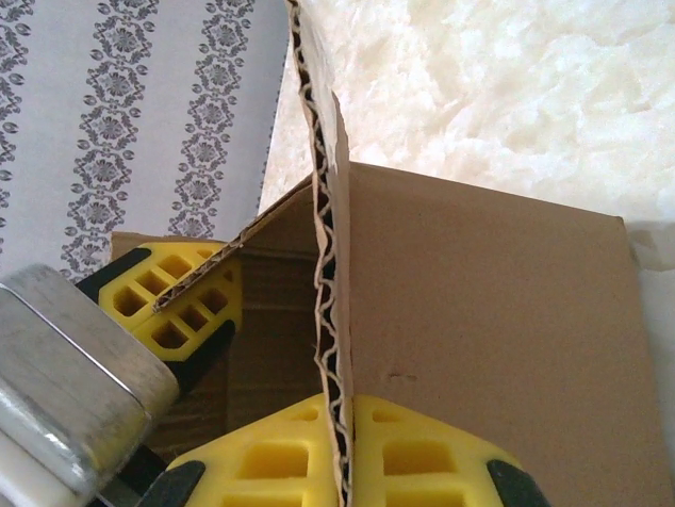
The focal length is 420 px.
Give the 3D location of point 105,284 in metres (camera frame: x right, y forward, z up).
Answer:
(-0.080, 0.144, -0.011)

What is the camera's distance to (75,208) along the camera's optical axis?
574 mm

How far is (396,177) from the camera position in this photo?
0.140 metres

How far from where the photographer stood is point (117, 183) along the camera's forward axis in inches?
23.50

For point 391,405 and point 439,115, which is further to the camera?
point 439,115

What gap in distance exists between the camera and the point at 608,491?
0.508 ft

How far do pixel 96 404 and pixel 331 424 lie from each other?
1.68 inches

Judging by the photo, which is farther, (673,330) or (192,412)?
(673,330)

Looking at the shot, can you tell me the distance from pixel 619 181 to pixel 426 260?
15.9cm

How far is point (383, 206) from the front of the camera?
5.33 inches

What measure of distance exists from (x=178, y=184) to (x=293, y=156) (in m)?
0.208

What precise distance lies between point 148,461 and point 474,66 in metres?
0.327

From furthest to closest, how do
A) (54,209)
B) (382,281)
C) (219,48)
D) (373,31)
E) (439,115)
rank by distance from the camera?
(219,48)
(54,209)
(373,31)
(439,115)
(382,281)

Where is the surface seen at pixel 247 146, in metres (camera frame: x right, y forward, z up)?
(-0.148, 0.690, 0.176)

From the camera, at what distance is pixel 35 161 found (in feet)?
1.776

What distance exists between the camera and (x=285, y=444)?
0.071 m

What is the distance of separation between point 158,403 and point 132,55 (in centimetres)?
63.5

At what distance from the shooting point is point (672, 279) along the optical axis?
0.202 metres

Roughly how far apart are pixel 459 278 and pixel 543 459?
0.069m

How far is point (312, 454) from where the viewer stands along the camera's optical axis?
0.067 m

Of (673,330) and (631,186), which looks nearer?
(673,330)

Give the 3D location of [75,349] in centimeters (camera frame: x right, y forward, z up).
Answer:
(-4.9, 7.8, -1.8)

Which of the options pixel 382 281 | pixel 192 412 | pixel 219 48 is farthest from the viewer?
pixel 219 48
